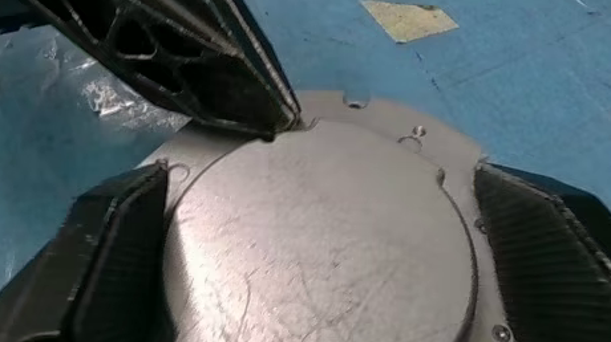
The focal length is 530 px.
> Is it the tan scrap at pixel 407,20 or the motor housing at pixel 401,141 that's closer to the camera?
the motor housing
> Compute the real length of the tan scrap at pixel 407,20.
2.9 cm
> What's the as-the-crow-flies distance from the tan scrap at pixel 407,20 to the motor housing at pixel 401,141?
9.4 cm
